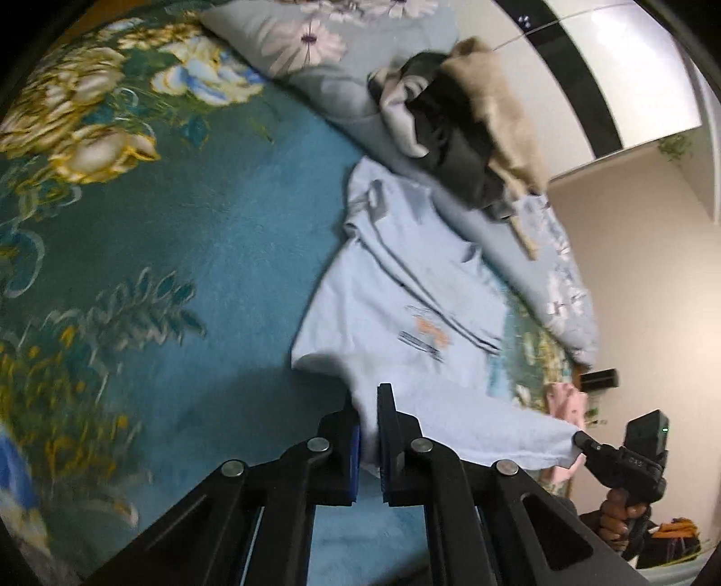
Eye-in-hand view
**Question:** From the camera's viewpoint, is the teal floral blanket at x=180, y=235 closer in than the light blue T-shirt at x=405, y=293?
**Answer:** yes

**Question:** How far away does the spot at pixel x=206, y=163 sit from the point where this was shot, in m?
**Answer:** Close to 0.199 metres.

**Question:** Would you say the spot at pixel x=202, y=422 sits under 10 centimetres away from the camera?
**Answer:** no

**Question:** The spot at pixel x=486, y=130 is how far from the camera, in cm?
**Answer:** Close to 35.3 centimetres.

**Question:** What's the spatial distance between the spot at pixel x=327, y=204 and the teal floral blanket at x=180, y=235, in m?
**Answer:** It's about 0.160 metres.

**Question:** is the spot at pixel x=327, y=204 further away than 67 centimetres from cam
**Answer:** no

